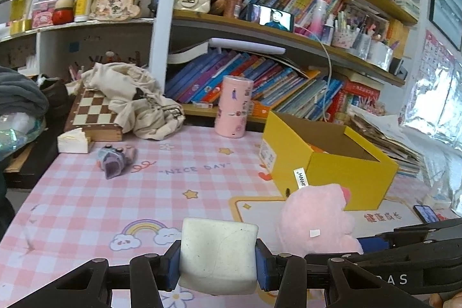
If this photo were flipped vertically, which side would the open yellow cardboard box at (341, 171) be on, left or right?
right

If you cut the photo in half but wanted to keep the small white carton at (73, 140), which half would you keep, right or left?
left

